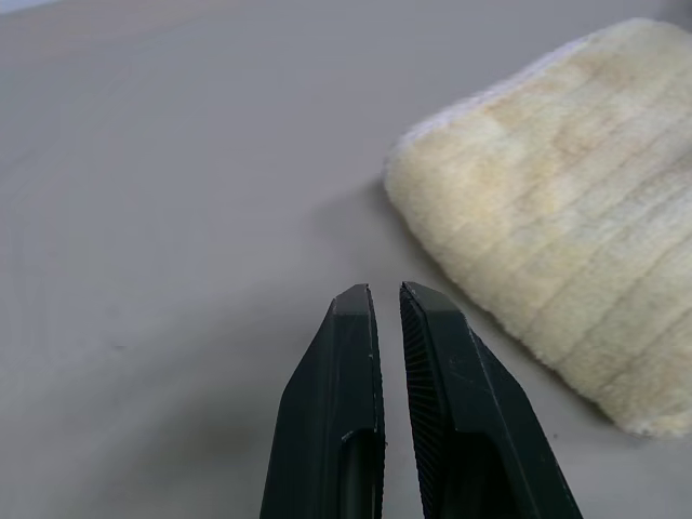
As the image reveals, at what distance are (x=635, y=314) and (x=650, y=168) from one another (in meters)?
0.06

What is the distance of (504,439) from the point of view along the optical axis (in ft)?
0.19

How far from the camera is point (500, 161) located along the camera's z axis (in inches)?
6.11

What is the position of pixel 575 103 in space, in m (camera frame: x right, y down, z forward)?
(0.092, -0.064, 0.169)

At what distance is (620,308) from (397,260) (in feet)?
0.24

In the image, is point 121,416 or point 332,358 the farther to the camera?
point 121,416

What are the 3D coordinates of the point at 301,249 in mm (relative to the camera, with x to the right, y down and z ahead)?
(-18, -5, 170)

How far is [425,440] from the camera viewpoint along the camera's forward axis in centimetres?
7.1

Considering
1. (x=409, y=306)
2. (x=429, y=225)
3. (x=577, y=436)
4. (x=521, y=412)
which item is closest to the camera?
(x=521, y=412)

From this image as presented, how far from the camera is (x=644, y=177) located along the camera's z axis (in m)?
0.15

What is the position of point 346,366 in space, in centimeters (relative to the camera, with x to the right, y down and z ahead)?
(0.0, 1.7, 6.8)

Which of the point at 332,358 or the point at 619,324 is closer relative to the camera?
the point at 332,358

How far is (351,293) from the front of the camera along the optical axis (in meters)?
0.09

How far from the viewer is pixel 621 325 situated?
126mm

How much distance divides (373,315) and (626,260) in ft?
0.32

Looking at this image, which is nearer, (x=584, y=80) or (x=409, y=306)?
(x=409, y=306)

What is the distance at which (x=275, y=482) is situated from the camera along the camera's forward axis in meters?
0.06

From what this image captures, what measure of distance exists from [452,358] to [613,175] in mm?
121

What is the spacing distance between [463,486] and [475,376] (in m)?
0.02

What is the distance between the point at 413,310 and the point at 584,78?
0.15 m

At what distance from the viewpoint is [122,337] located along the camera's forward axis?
0.15 metres

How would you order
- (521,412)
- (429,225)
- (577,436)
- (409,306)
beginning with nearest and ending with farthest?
(521,412) < (409,306) < (577,436) < (429,225)

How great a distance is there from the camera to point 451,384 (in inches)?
2.55
